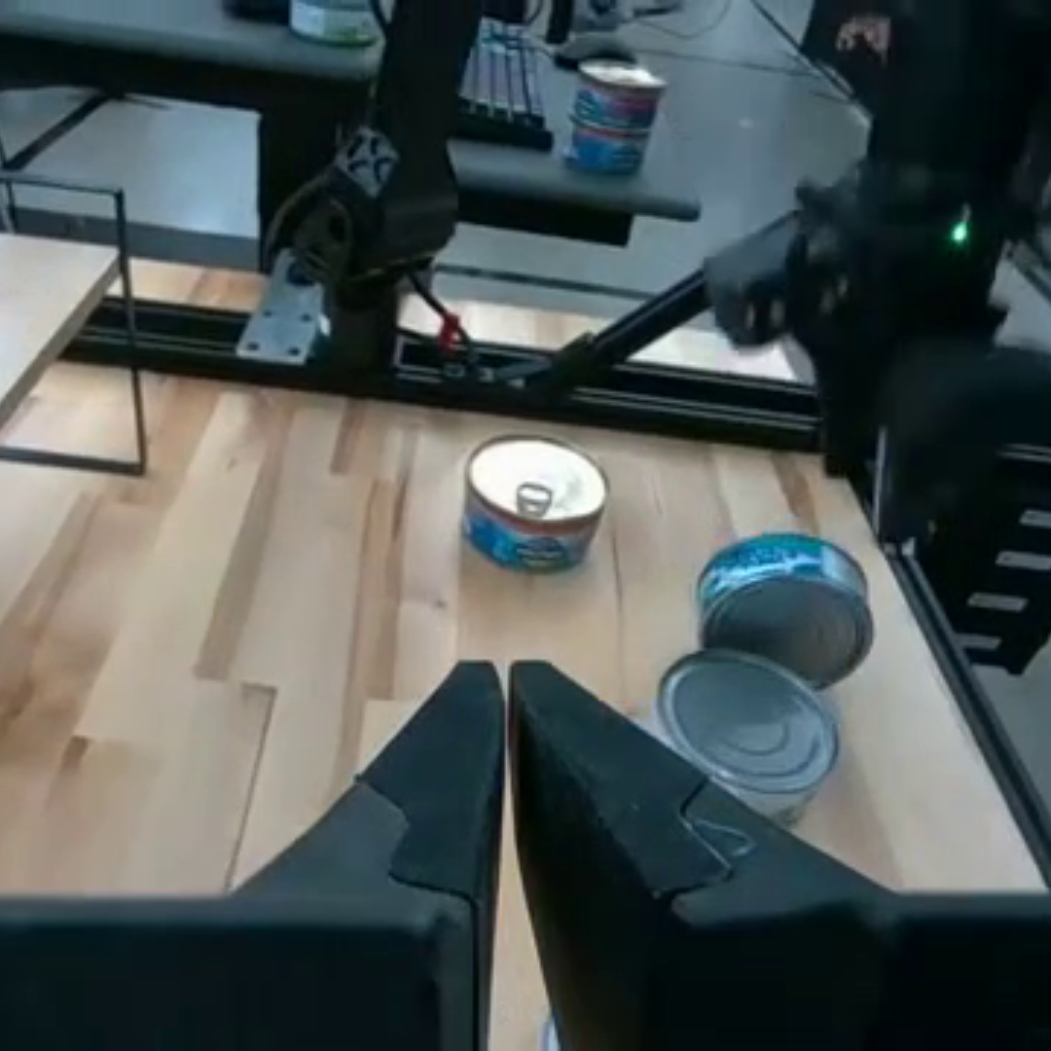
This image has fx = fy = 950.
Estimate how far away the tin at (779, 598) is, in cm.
44.8
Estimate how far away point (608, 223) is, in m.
0.929
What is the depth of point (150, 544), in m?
0.544
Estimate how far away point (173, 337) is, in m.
0.700
